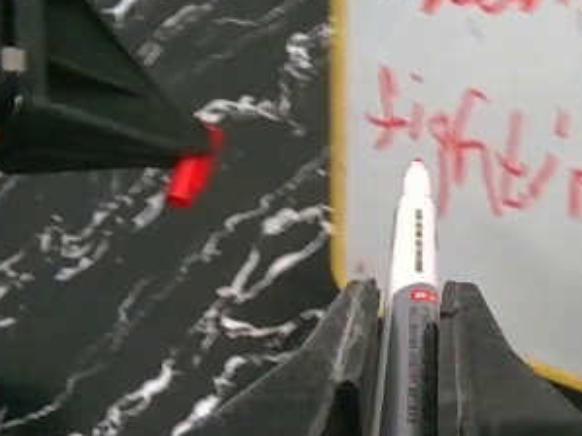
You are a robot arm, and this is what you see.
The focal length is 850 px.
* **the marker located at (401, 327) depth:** 12.2 centimeters
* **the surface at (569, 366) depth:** 35.0 centimeters
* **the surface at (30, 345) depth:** 51.4 centimeters
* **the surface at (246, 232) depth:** 49.7 centimeters
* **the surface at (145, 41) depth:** 62.3 centimeters
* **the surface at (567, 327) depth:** 34.4 centimeters
